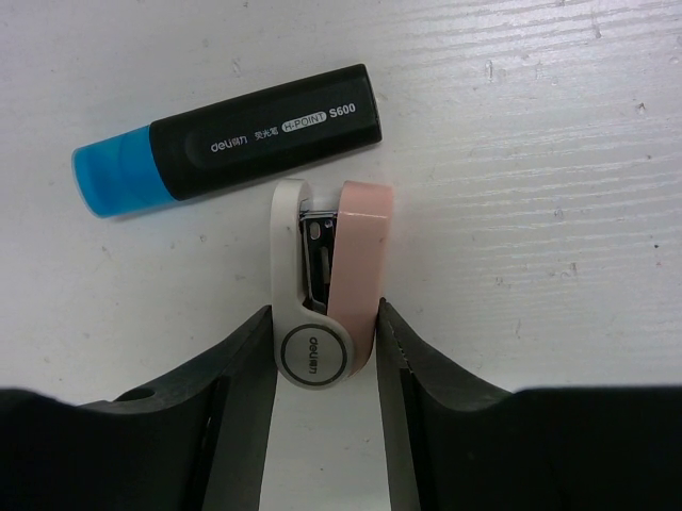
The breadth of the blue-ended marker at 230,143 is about 2.5 cm.
